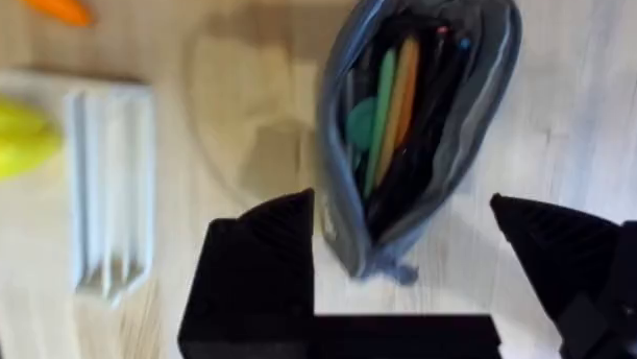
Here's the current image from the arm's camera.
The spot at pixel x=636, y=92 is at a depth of 30.6 cm.
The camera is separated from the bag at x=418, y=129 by 27.5 cm.
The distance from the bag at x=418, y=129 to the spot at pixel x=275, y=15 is 14.4 cm.
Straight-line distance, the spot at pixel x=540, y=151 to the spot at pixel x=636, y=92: 8.3 cm.
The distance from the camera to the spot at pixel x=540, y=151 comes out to 32.1 cm.
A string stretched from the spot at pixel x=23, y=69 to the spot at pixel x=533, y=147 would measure 43.7 cm.
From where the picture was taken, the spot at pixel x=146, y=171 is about 33.7 cm away.
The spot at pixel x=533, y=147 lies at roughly 32.0 cm from the camera.
